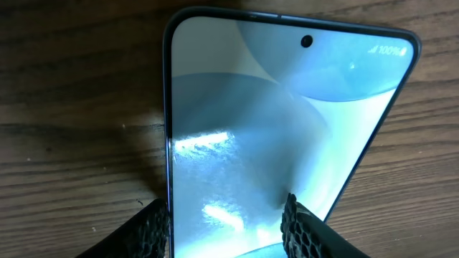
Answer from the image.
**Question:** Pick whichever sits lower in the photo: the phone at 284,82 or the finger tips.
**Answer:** the finger tips

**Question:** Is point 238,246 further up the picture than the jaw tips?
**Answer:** no

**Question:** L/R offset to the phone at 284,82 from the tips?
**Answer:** 0.7 inches right

